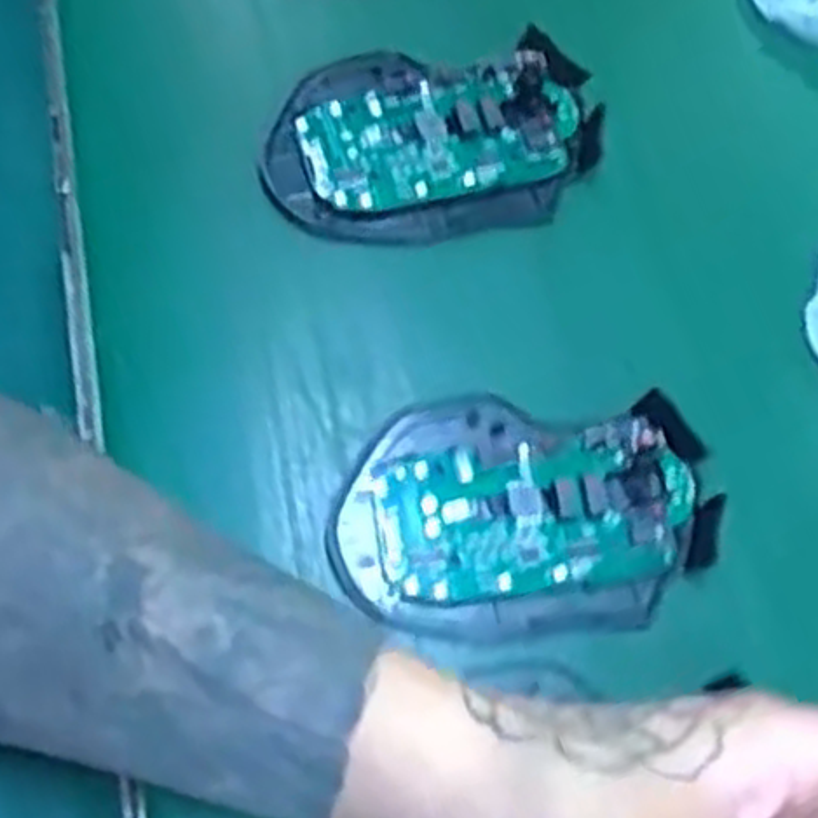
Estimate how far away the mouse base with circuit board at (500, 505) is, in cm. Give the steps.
Edges: (329, 522), (722, 510)
True span ≈ 12.2 cm
Span in the image = √((722 − 329)² + (522 − 510)²) = 393 px
Focal length ≈ 1220 px
Distance = focal length × true span ÷ span in the image = 1220 × 12.2 ÷ 393 = 37.9 cm
